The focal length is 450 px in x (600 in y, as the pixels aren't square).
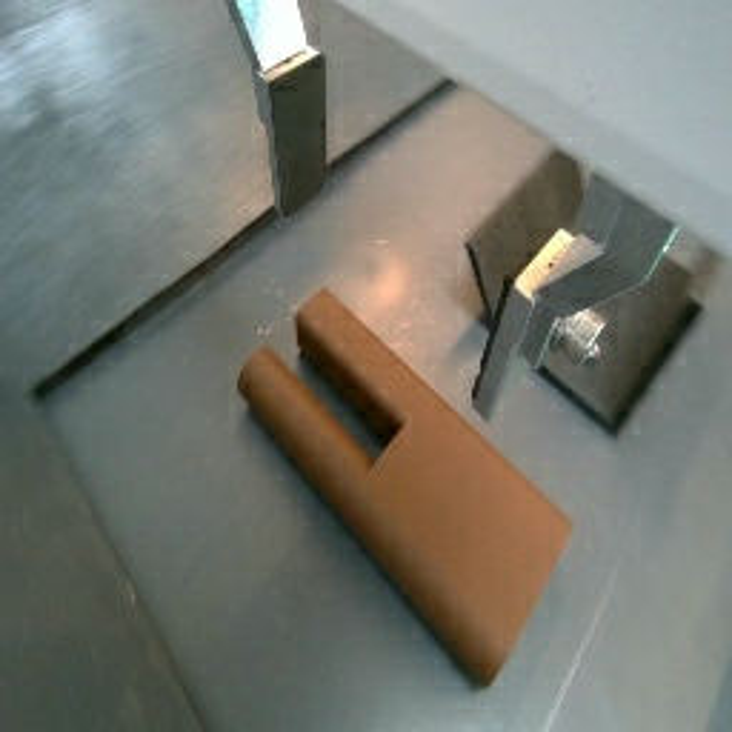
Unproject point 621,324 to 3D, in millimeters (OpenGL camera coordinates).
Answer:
(155, 20, -260)

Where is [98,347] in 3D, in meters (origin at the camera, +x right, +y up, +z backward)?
(-0.147, 0.009, -0.252)

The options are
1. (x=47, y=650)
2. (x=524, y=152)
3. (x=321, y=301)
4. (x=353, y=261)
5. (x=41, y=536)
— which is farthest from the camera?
(x=524, y=152)

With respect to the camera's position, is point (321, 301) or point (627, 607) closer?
point (627, 607)

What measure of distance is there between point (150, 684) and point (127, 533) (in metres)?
0.06

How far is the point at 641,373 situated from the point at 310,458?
179mm

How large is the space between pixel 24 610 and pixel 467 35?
185mm

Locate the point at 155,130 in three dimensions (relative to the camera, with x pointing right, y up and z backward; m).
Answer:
(-0.118, 0.105, -0.259)

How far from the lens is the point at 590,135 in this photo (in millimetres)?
63

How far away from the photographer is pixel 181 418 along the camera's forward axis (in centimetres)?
23.2

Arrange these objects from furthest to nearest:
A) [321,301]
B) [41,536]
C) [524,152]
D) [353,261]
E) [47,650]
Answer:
1. [524,152]
2. [353,261]
3. [321,301]
4. [41,536]
5. [47,650]

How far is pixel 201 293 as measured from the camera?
0.27 m

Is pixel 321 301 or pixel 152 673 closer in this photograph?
pixel 152 673

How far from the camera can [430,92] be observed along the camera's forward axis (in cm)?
37.8

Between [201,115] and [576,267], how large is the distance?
0.814 ft

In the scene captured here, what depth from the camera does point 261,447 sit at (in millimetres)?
226

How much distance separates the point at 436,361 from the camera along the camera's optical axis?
25.3cm

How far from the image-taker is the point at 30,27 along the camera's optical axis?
229 mm

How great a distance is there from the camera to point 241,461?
0.727 ft

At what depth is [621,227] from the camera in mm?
87

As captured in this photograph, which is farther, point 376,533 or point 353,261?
point 353,261

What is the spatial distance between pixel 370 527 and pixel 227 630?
68 millimetres

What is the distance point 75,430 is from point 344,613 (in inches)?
6.03
